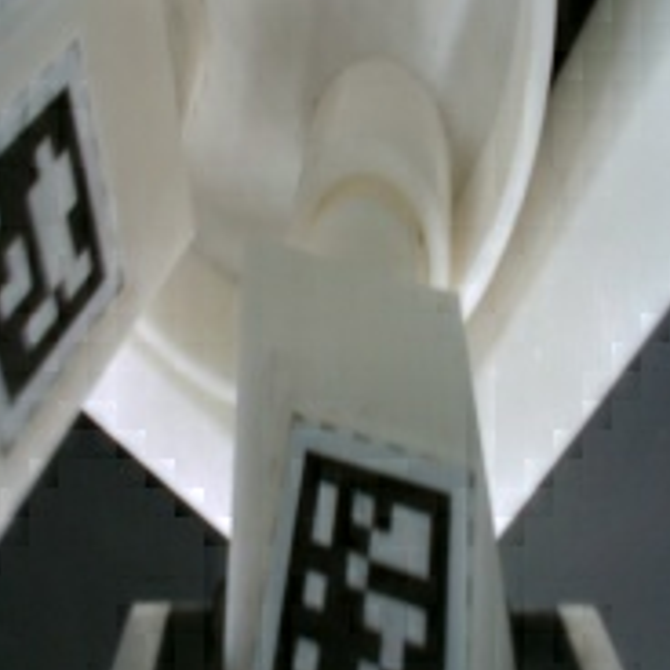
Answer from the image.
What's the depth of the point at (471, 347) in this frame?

11.5 cm

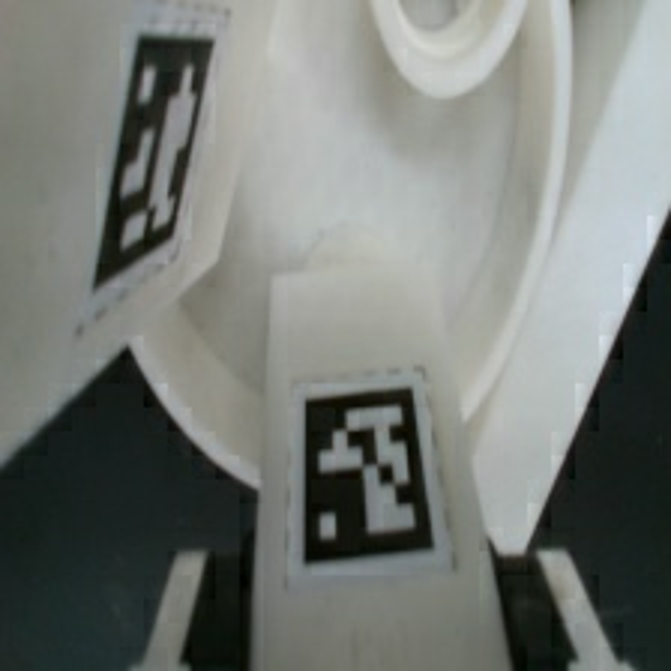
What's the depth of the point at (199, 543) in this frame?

16.0 cm

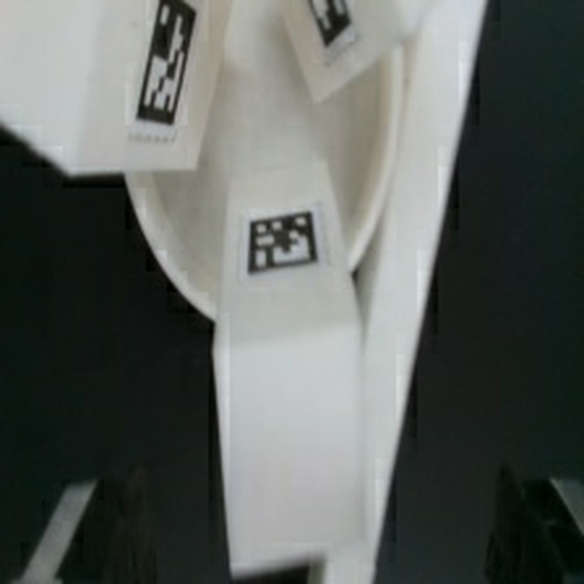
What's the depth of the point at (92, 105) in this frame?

8.2 cm

